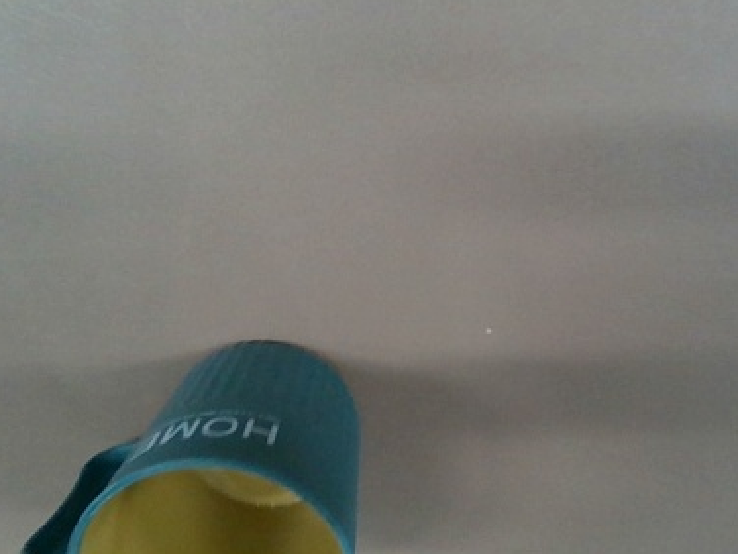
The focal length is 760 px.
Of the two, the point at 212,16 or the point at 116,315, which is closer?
the point at 212,16

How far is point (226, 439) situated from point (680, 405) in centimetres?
18.4

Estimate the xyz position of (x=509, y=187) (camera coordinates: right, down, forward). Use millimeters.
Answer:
(51, -32, 277)

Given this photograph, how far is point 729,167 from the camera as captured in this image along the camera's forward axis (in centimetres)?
27.1

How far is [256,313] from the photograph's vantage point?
295mm

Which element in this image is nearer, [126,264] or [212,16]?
[212,16]

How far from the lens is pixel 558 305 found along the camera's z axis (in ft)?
0.95

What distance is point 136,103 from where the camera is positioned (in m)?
0.27

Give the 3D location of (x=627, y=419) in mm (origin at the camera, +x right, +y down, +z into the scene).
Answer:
(106, 58, 303)

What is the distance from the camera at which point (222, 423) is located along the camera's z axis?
239 millimetres

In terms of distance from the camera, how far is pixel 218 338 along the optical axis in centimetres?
29.9

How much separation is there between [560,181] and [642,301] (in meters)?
0.06

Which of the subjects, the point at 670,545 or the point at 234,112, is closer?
the point at 234,112

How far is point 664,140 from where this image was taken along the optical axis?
0.27 metres

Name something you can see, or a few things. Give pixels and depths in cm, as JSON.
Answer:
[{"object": "cup", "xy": [232, 525], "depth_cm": 30.4}]

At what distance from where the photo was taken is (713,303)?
0.942 ft

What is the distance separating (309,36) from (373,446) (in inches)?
6.32
